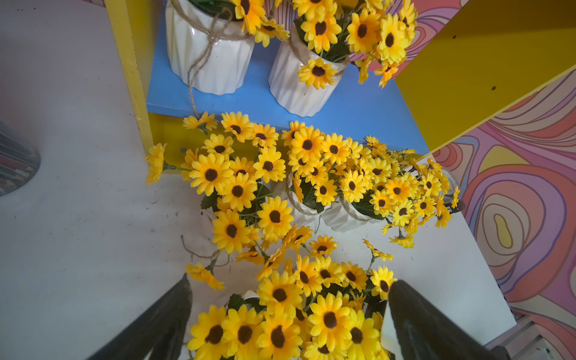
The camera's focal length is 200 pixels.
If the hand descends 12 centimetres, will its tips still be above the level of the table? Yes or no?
yes
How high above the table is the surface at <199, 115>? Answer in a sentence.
Its height is 13.7 centimetres.
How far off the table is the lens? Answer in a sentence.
The camera is at 33.0 centimetres.
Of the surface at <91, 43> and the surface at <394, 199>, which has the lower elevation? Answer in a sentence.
It's the surface at <91, 43>.
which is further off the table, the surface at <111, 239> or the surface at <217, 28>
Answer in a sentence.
The surface at <217, 28> is higher.
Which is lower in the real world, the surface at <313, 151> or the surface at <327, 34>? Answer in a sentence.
It's the surface at <313, 151>.
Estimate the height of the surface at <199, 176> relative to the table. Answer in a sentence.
It's 15.4 centimetres up.
